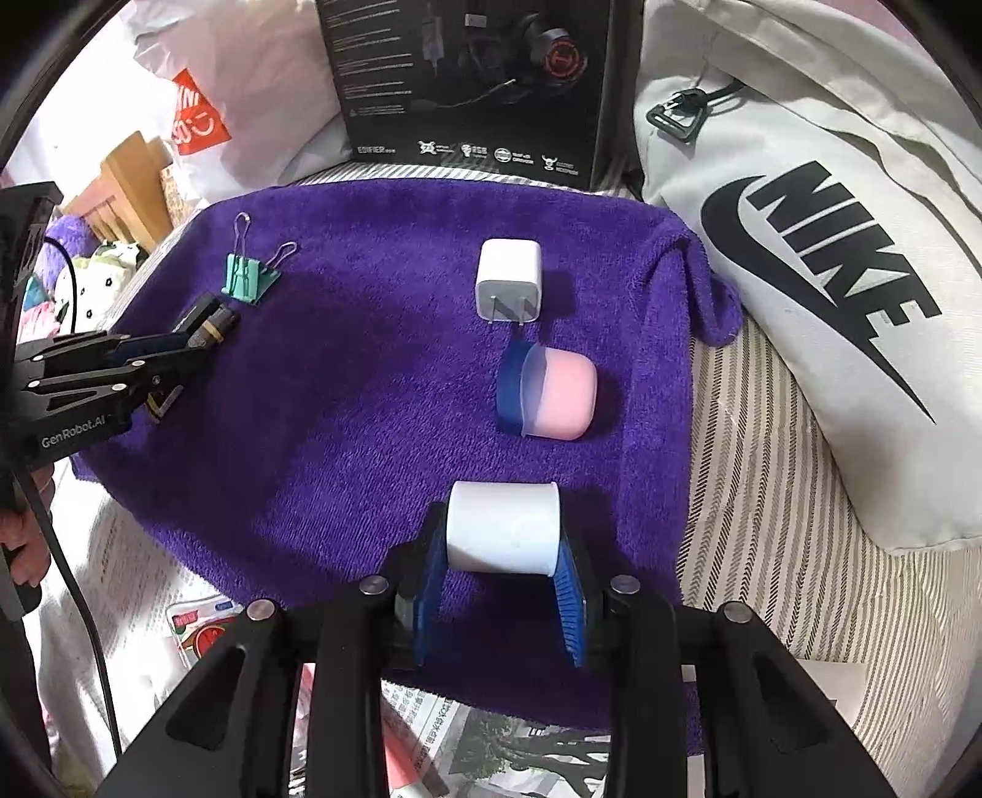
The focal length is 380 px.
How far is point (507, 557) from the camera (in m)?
0.099
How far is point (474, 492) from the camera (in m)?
0.109
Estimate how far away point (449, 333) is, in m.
0.162
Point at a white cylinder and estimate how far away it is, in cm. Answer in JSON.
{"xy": [502, 527], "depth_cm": 10.1}
